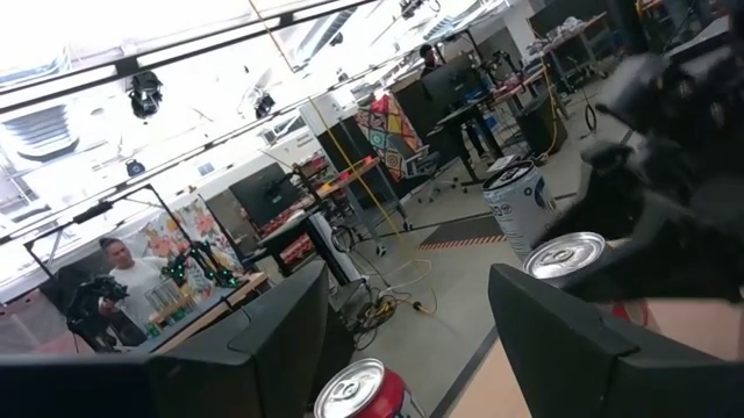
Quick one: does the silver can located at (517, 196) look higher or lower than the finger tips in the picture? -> higher
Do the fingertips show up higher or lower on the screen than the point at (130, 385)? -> higher
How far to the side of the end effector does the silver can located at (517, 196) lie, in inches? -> right 4.7
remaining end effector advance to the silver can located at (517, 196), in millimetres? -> 234
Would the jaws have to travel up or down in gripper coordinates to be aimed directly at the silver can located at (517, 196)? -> down
